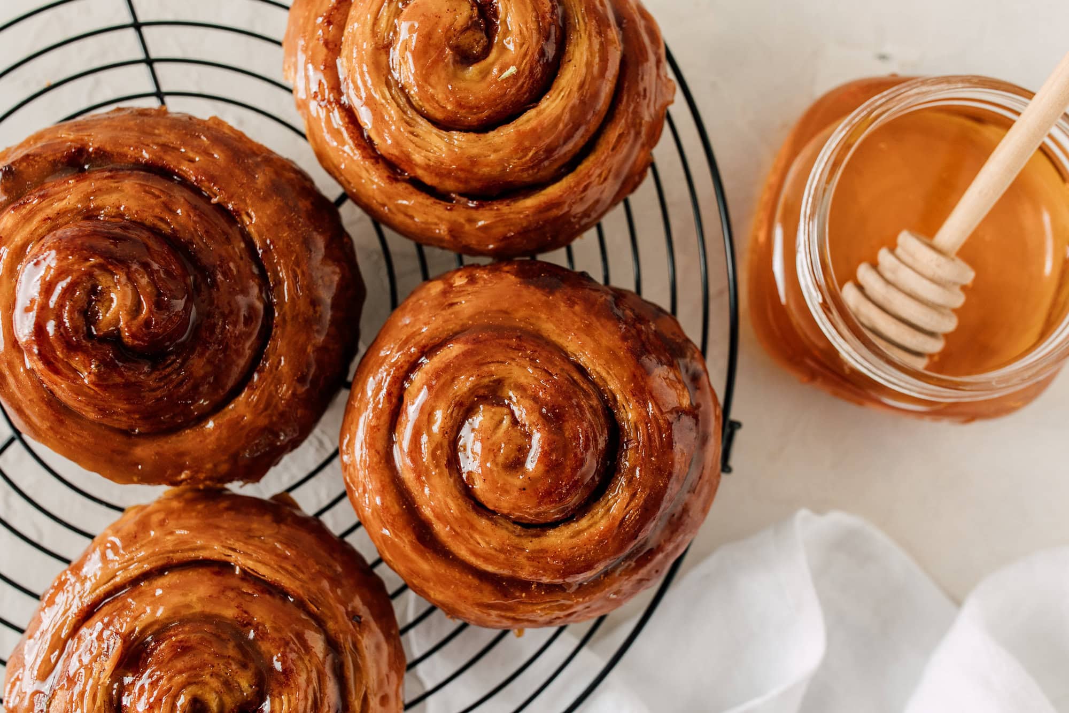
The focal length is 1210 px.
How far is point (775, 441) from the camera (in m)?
0.404
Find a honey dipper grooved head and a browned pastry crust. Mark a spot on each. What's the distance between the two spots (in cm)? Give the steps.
Honey dipper grooved head: pixel (908, 297), depth ≈ 33.8 cm
Browned pastry crust: pixel (530, 443), depth ≈ 28.6 cm
Offset across the image ≈ 11.1 cm
Depth offset = 33.8 − 28.6 = 5.2 cm
Total distance = √(offset across the image² + depth offset²) = √(11.1² + 5.2²) = 12.3 cm
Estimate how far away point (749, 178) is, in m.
0.399
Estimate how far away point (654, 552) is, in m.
0.307
